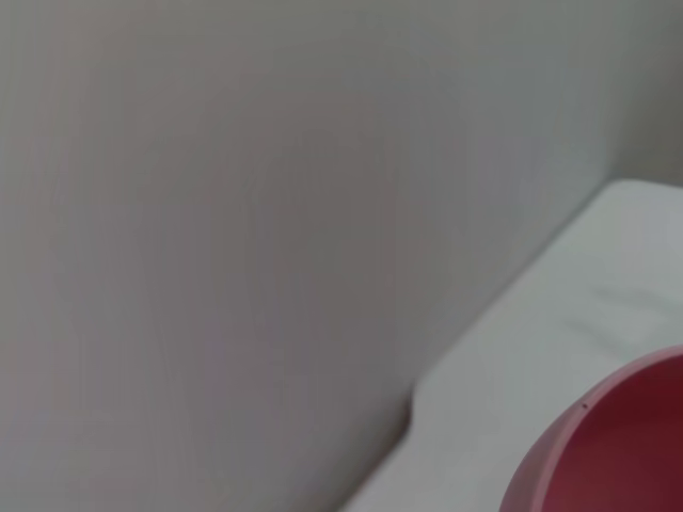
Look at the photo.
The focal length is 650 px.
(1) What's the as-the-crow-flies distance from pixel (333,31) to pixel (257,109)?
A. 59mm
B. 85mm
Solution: A
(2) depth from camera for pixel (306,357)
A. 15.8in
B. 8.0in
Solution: A
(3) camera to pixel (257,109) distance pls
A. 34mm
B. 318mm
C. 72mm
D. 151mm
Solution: B
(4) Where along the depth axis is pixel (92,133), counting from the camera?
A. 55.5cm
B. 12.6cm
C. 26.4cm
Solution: C
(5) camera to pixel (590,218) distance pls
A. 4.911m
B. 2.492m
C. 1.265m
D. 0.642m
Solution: D
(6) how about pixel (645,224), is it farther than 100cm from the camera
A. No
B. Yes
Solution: A
